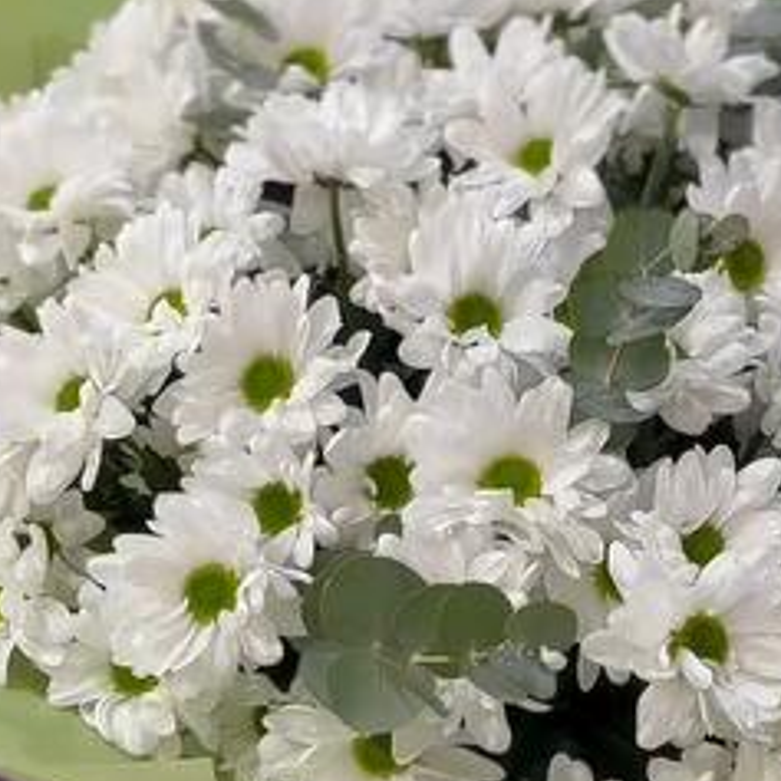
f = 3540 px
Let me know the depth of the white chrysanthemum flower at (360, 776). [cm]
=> 93.1 cm
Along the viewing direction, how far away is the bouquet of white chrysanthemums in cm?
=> 93.4 cm
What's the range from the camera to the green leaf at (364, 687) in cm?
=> 90.0 cm
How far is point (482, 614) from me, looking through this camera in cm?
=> 89.8 cm
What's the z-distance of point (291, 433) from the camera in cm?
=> 92.7 cm
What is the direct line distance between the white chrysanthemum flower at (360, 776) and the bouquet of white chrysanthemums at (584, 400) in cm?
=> 11.5 cm
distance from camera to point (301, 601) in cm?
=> 92.7 cm
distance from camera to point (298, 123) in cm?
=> 98.9 cm
